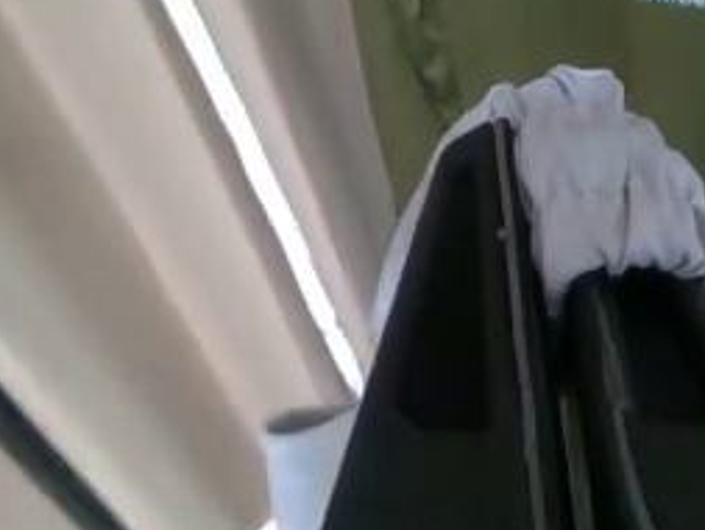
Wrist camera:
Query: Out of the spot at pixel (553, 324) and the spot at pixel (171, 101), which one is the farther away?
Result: the spot at pixel (171, 101)
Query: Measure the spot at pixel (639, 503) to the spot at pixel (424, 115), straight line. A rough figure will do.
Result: 571 mm
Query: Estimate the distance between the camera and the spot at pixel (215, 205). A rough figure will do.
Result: 670 mm
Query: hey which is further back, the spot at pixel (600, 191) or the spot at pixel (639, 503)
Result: the spot at pixel (600, 191)
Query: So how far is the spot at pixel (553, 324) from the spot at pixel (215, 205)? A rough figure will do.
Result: 582 mm
